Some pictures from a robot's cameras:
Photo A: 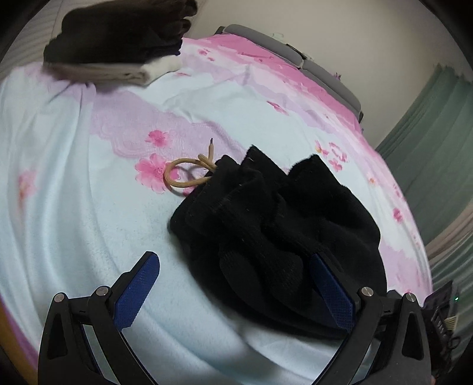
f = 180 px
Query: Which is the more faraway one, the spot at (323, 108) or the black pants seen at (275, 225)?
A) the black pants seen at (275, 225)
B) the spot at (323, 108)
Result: B
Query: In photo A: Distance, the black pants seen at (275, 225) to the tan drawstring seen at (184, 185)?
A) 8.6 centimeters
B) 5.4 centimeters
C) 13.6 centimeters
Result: A
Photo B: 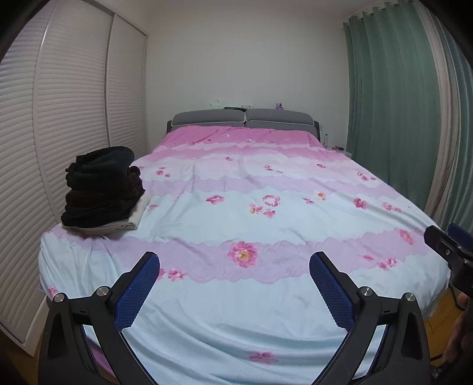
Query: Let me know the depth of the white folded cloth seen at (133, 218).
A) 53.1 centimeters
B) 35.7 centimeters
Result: A
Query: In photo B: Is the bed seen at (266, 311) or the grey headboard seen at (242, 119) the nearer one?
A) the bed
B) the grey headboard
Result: A
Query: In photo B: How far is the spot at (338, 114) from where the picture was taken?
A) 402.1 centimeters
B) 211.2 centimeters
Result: B
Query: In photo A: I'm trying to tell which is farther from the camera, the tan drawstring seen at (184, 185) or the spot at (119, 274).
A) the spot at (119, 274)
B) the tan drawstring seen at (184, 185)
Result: B
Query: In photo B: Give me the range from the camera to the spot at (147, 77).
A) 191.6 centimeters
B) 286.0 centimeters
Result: A
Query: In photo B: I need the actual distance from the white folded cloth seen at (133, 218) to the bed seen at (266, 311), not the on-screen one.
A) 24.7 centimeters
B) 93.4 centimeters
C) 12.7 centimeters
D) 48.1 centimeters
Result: D
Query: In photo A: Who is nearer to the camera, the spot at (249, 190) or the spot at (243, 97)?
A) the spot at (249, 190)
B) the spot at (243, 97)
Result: A
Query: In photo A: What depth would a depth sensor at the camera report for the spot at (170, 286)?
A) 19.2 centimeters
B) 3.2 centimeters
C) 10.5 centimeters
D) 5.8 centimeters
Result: C
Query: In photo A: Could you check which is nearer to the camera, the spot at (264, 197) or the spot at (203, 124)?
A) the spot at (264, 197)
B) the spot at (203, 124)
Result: A
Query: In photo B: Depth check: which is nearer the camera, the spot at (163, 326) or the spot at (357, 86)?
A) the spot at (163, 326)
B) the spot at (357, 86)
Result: A
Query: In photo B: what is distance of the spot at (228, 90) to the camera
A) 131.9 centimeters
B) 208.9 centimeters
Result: B
